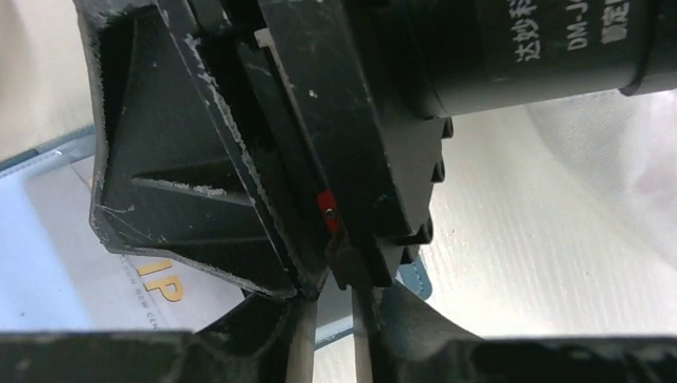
Find the distance between pixel x=569, y=126 and pixel x=521, y=81. Measure in metres.
Pixel x=569, y=126 and pixel x=521, y=81 sit about 0.094 metres from each other.
Find the distance between pixel x=562, y=261 and pixel x=515, y=172. Measure in metres.
Pixel x=562, y=261 and pixel x=515, y=172 sit about 0.042 metres from each other.
Find the distance between pixel x=304, y=358 and pixel x=397, y=311. Measure in metres.
Pixel x=304, y=358 and pixel x=397, y=311 sit about 0.021 metres from each other.
In this picture, how far from the camera is pixel x=515, y=172? Measure in metres.
Pixel x=515, y=172 appears at a camera distance of 0.170 metres.
Is pixel x=552, y=294 farther from the camera than pixel x=569, y=126, or is it the other way around?
Of pixel x=552, y=294 and pixel x=569, y=126, the camera is farther from pixel x=552, y=294.
Which has the larger distance to the camera, pixel x=397, y=311 or pixel x=562, y=261?
Measured from the camera, the farther of pixel x=397, y=311 and pixel x=562, y=261 is pixel x=562, y=261.
From where this photo was taken, how far away is pixel x=304, y=358? Measure in metres.
In camera coordinates, pixel x=304, y=358 has a depth of 0.091 metres.
